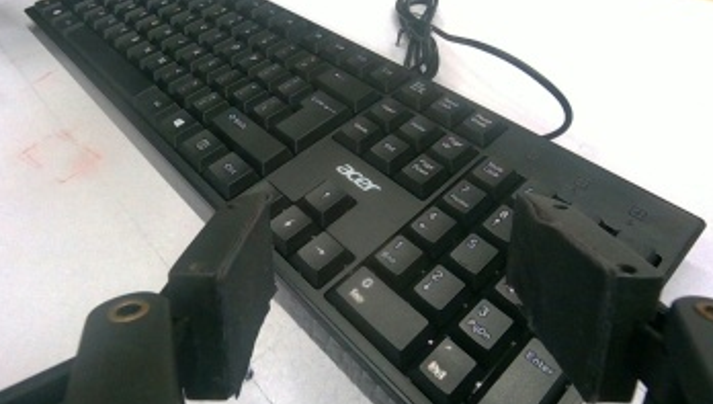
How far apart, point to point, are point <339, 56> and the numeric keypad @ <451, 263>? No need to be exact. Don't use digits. One hundred forty-four millimetres.
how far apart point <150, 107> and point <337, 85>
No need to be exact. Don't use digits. Ninety-nine millimetres.
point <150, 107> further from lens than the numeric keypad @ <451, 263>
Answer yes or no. Yes.
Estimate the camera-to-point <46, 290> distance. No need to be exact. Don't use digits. One hundred eighty-three millimetres.
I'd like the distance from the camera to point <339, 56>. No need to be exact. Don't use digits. Two hundred fifty millimetres.
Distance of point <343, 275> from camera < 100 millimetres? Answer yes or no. No.
